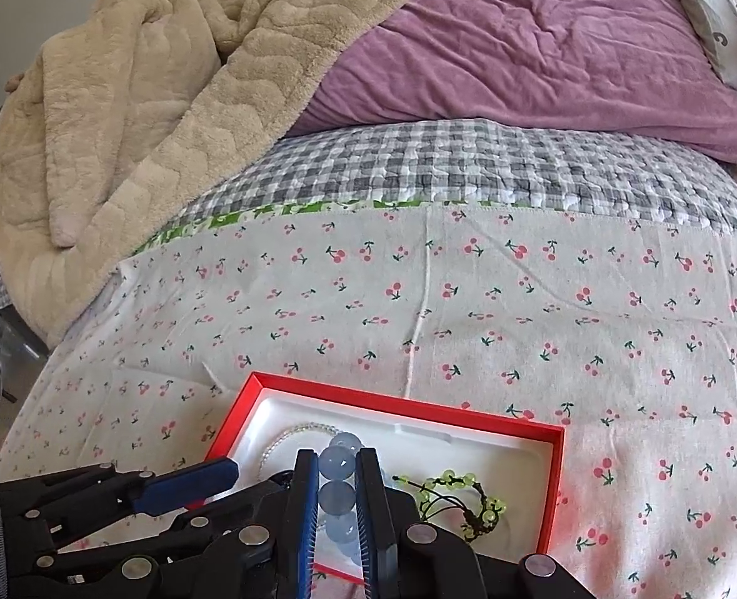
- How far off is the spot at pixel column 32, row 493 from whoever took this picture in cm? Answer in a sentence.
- It's 10.6 centimetres away.
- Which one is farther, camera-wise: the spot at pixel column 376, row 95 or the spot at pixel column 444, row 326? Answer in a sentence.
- I'd go with the spot at pixel column 376, row 95.
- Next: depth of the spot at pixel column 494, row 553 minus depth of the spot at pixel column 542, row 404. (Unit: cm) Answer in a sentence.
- I'd say -7.8 centimetres.
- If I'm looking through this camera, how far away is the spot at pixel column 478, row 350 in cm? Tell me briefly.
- Around 24.7 centimetres.
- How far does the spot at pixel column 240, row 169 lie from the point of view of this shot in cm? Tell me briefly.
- Looks like 49.5 centimetres.
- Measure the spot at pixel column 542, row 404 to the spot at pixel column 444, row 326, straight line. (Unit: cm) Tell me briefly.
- approx 8.9 centimetres
